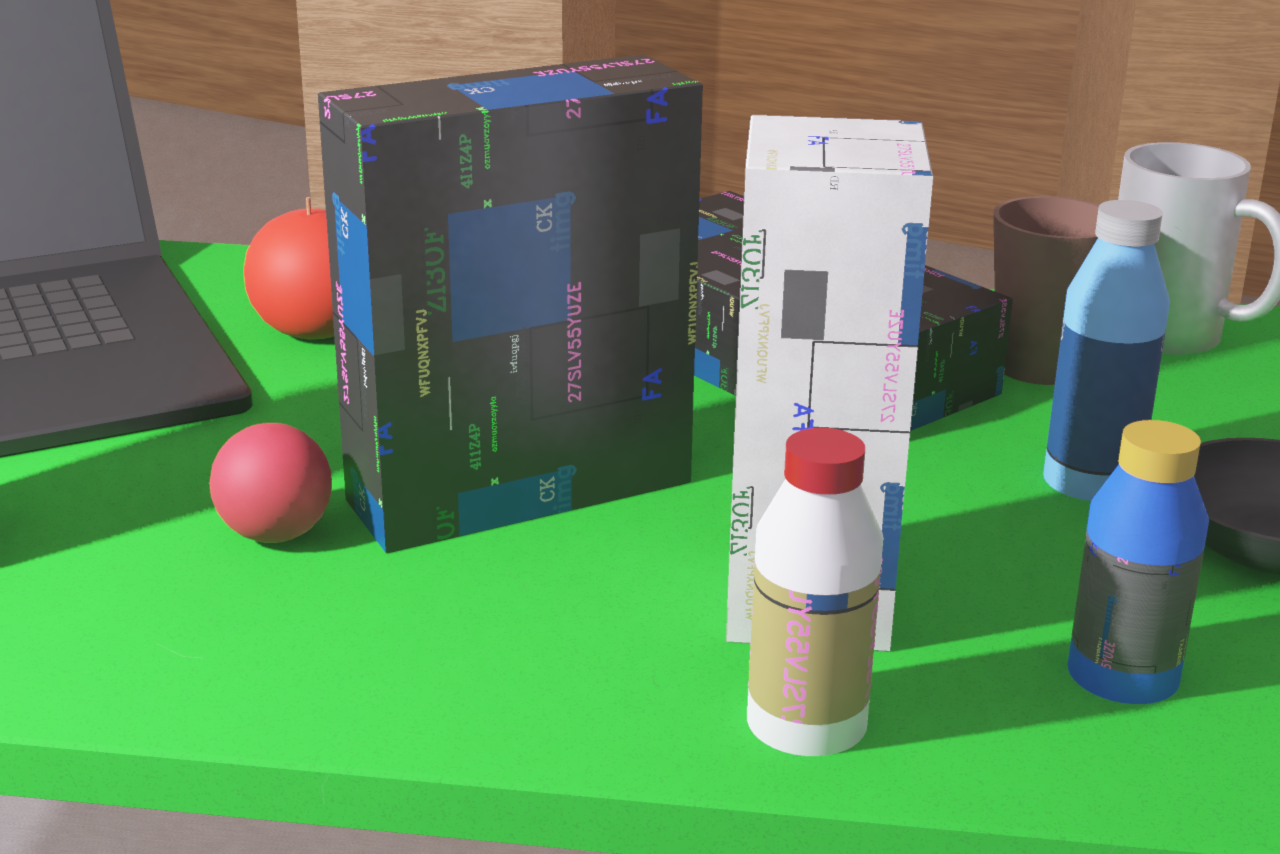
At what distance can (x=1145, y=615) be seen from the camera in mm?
712

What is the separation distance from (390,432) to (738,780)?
0.782ft

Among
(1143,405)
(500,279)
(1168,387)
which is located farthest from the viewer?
(1168,387)

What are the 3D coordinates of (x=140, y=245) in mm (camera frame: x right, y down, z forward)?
(-325, -118, 1146)

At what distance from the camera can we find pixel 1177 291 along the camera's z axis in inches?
40.90

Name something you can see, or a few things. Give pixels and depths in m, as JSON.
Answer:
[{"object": "bottle", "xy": [1140, 568], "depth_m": 0.703}]

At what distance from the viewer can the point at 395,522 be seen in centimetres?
82.7

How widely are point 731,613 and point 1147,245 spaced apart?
0.28m

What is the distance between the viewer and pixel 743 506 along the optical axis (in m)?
0.74

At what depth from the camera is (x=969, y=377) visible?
0.97 metres

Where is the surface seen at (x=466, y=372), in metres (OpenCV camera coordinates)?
(-0.080, -0.025, 0.812)

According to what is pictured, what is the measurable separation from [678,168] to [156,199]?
10.536 feet

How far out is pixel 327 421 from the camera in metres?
0.96

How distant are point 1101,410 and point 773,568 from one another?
10.75 inches

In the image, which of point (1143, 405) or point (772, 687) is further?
point (1143, 405)

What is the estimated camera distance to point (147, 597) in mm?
795

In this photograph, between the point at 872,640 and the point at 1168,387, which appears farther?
the point at 1168,387

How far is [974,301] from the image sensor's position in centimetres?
96.9
